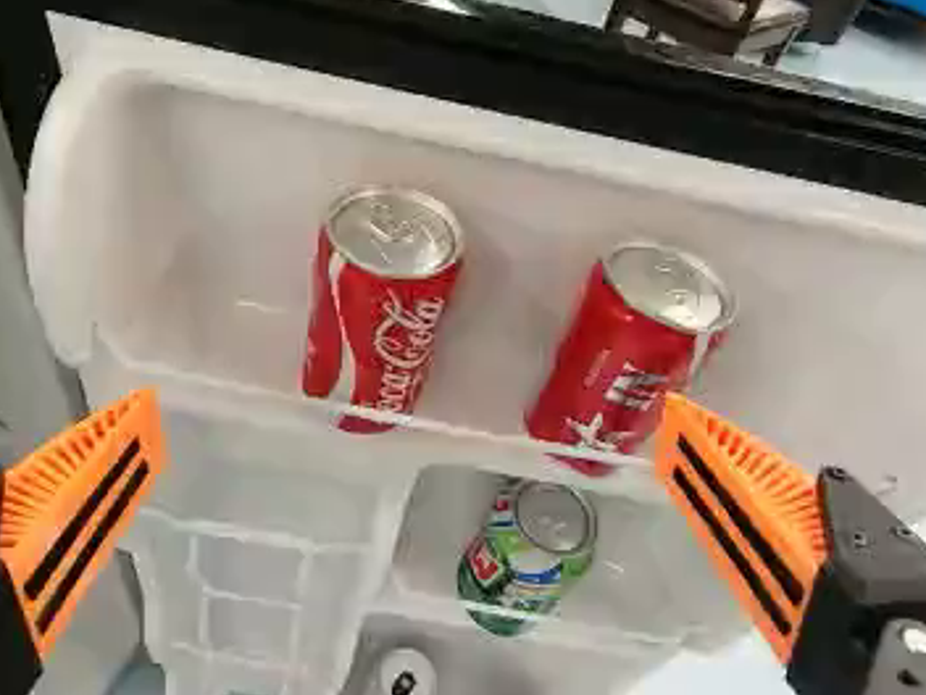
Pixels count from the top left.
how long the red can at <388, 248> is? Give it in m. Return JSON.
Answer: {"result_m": 0.094}
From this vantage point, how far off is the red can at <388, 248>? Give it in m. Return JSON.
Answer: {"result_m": 0.237}
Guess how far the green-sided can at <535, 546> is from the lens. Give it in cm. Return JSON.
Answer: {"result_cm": 36.0}
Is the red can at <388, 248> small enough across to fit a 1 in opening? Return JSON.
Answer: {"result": false}
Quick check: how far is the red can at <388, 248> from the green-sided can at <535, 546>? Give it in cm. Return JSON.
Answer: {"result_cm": 22.2}
